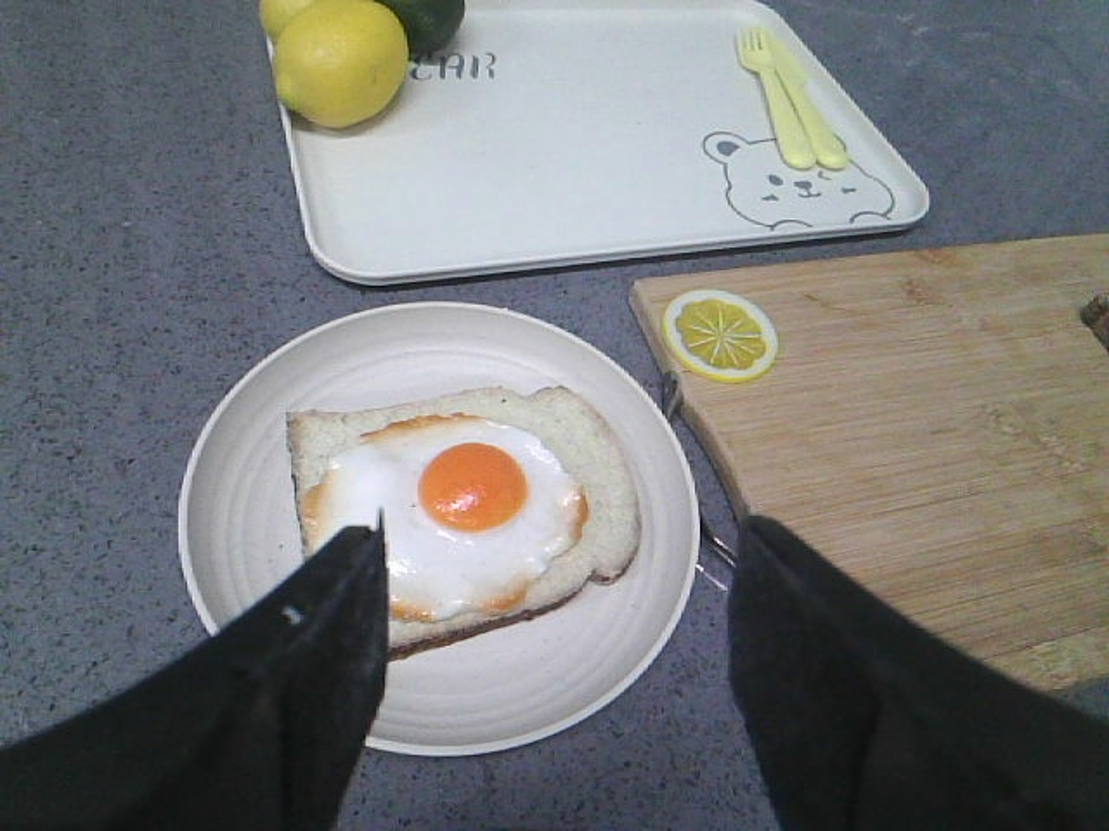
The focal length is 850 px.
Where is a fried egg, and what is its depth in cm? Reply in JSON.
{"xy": [479, 502], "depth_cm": 32.8}
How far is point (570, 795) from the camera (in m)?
0.29
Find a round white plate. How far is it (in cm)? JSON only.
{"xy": [506, 688], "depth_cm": 30.9}
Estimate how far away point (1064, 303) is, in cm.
48.4
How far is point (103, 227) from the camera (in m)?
0.42
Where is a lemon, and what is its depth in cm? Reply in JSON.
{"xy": [718, 333], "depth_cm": 42.2}
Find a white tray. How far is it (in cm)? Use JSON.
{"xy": [548, 142], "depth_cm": 53.0}
